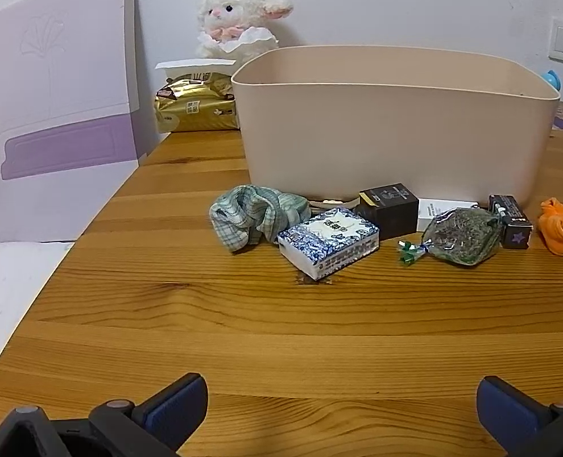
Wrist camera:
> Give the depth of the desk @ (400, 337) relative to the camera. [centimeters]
Maybe 26 cm.
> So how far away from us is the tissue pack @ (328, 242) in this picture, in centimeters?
Depth: 31 cm.
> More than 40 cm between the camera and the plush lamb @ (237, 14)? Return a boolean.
true
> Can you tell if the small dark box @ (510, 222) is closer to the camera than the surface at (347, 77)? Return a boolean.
true
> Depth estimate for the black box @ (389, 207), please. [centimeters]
33 cm, roughly.
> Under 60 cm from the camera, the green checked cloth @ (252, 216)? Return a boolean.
true
